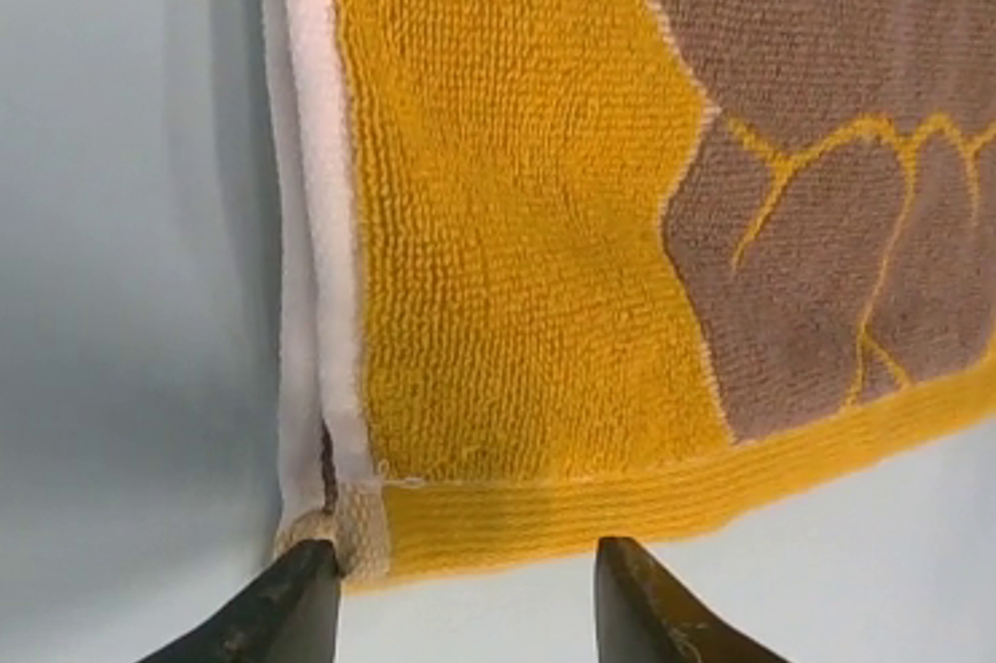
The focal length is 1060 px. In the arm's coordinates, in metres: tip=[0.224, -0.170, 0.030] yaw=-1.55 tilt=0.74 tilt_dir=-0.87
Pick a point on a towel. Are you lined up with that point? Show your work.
Towel: at (519, 189)
Where the gripper would land, going straight down: (391, 505)
Offset right in the picture ≈ 0.023 m
Offset up in the picture ≈ 0.044 m
Picture right, in the arm's axes = (cos(yaw), sin(yaw)) = (cos(-1.55), sin(-1.55)) = (0.021, -1.000)
Picture up, in the arm's axes = (-sin(yaw), cos(yaw)) = (1.000, 0.021)
Move = offset right × picture right + offset up × picture up = 0.023 × (0.021, -1.000) + 0.044 × (1.000, 0.021) = (0.044, -0.022) m
Target = tip + move = (0.224, -0.170) + (0.044, -0.022) = (0.268, -0.192) m
Distance to move = √(0.044² + (-0.022)²) = 0.049 m
Lined up (within 0.02 m)? 0.049 ≥ 0.02, so no
